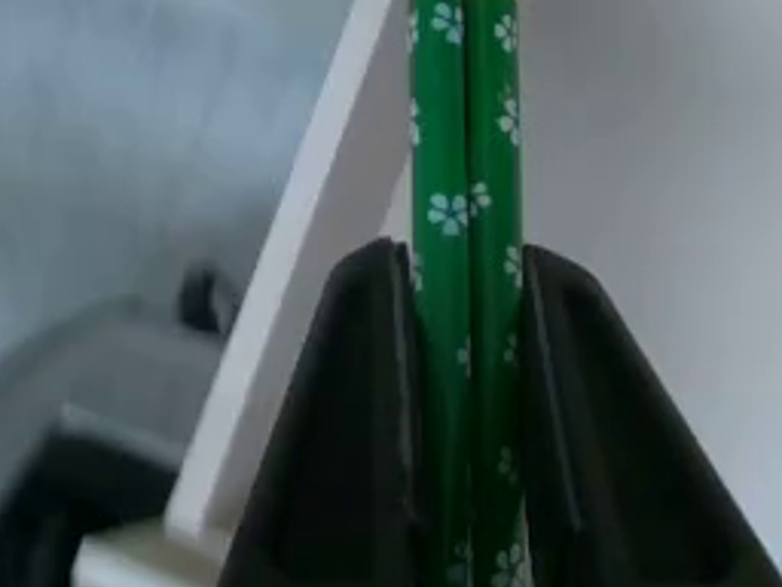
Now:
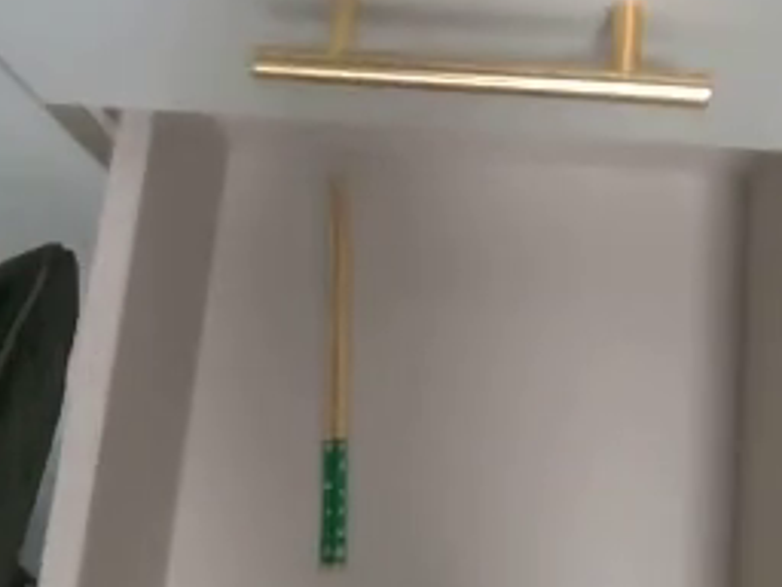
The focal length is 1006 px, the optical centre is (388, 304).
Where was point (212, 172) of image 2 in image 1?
out of view
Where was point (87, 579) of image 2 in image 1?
[307, 261]
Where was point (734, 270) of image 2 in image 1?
out of view
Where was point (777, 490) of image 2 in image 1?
out of view
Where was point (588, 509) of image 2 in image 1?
[778, 326]
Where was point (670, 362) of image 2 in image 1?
out of view
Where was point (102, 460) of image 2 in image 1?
[342, 156]
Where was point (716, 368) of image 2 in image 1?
out of view
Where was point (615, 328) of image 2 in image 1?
out of view
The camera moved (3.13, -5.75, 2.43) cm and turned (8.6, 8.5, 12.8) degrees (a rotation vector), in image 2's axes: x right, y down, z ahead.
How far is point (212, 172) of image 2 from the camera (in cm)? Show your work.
Same point in image 1: out of view, so can't triangulate
Depth by eye: about 58.9 cm
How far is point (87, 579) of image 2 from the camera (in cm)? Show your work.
Same point in image 1: (307, 261)
Lens distortion: small
Without the rotation = (307, 261) rotated by (-8.6, -8.5, -12.8) degrees = (163, 449)
Disparity in y = 449 - 579 = -130 px
Pixels from centre = 449 - 304 = 145 px
Depth = (focal length * move down - pixels from centre * move ahead) / disparity = (1006 * (-5.75) - 145 * 2.43) / (-130) = (-5784.5 - 352.35) / (-130) = -6136.85 / (-130) = 47.2 cm
